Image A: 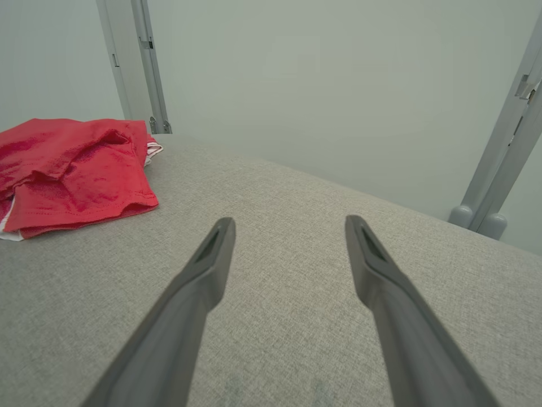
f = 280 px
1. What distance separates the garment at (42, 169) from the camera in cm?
About 27.4 centimeters
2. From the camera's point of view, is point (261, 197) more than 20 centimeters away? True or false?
True
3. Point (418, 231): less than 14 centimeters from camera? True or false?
False
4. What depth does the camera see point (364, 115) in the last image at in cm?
About 57.3 centimeters
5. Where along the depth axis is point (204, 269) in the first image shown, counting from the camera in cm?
About 8.4 centimeters
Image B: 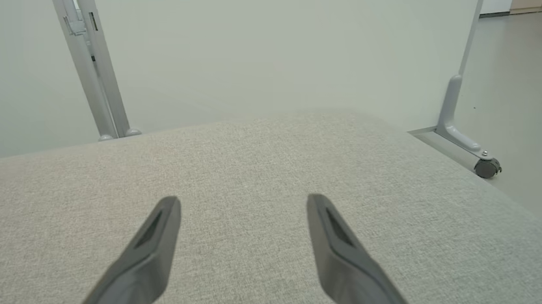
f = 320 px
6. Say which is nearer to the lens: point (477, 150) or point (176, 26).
Point (176, 26)
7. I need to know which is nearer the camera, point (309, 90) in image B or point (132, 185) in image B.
Point (132, 185) in image B
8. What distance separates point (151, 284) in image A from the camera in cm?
About 22.4 centimeters
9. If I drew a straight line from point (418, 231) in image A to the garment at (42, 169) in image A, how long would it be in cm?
About 38.3 centimeters
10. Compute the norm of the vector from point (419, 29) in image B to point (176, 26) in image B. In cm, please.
About 63.1 centimeters
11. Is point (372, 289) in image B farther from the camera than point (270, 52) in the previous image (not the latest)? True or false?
False
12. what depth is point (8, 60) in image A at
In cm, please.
About 60.1 centimeters
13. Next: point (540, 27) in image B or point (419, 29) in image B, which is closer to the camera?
Point (419, 29) in image B
